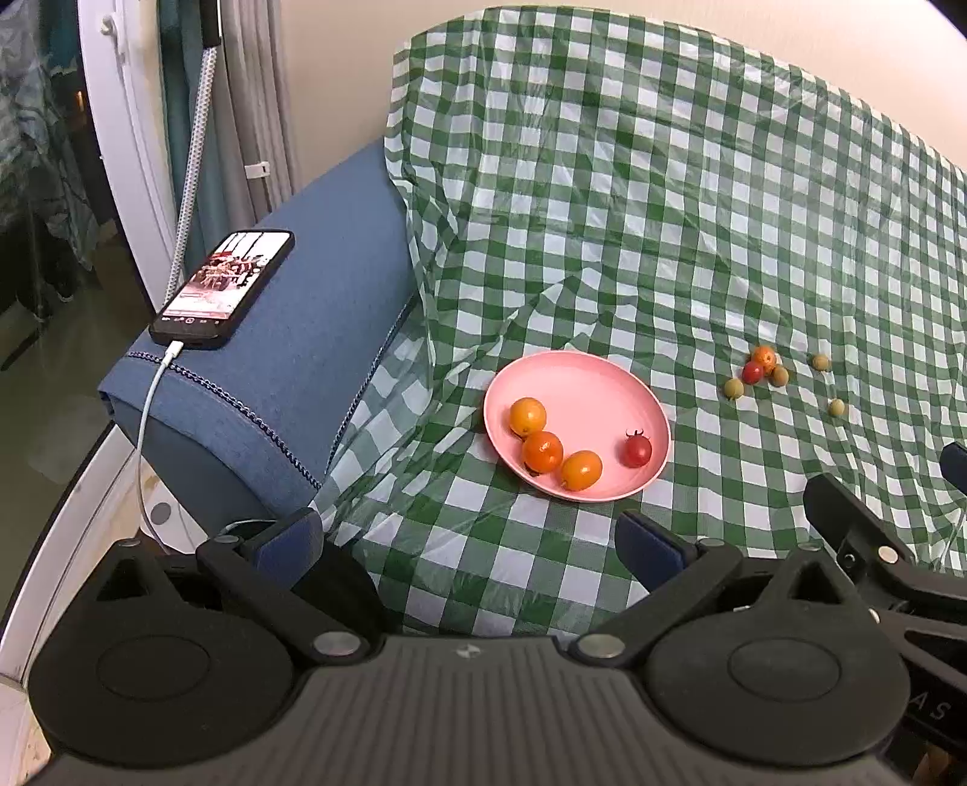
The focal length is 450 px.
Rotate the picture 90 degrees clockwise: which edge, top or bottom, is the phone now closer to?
top
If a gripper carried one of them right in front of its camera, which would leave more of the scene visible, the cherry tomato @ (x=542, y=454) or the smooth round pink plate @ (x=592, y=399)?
the cherry tomato
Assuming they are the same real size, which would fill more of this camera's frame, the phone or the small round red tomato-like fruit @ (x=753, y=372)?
the phone
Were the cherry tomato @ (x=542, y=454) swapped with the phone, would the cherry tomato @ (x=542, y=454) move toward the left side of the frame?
yes
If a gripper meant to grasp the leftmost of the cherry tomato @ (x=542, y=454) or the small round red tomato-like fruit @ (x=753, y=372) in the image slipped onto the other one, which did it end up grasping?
the small round red tomato-like fruit
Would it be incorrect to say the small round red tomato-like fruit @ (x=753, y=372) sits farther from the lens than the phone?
no
